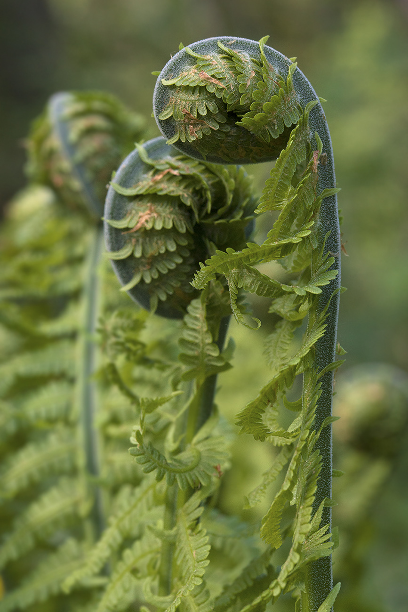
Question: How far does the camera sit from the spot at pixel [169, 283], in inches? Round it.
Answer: 9

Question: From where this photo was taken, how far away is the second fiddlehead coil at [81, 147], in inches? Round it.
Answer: 14

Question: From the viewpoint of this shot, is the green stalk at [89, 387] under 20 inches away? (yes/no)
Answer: Yes.

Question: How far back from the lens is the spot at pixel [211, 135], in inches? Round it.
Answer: 8

